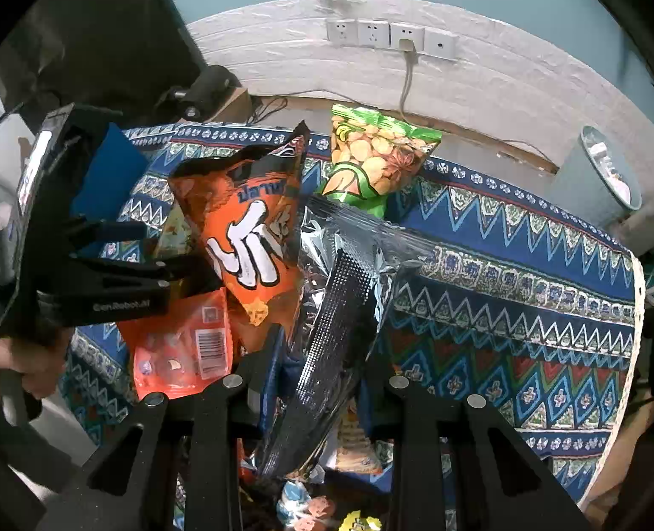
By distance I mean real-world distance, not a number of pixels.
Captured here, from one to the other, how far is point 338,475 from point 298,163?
0.720 feet

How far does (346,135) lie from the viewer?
155 mm

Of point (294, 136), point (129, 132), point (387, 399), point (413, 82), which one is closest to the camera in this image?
point (387, 399)

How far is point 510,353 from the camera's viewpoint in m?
0.162

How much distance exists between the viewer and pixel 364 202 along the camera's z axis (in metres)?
0.156

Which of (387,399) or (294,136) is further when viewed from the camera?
(294,136)

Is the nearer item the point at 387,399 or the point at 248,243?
the point at 387,399

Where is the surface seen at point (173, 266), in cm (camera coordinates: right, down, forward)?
(-10.8, 0.0, 16.2)

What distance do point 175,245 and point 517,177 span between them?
85.0cm

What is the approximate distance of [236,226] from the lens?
0.420 feet

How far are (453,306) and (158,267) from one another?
8.30 inches

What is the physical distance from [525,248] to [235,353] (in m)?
0.232

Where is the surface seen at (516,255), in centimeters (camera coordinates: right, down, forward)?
(15.5, -0.8, 17.3)

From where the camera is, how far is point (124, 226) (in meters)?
0.179

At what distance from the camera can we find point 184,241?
0.637ft

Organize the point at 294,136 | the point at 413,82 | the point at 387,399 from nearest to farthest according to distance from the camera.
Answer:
the point at 387,399 < the point at 294,136 < the point at 413,82

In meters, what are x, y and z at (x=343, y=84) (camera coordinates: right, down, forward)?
(0.057, -0.565, 0.673)

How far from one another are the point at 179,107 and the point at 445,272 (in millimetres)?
912

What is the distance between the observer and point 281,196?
0.437 ft

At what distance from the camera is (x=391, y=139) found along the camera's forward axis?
0.482 feet

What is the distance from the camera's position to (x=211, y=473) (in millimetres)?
40

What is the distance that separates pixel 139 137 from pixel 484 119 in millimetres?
841

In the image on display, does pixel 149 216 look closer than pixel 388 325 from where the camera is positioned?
No
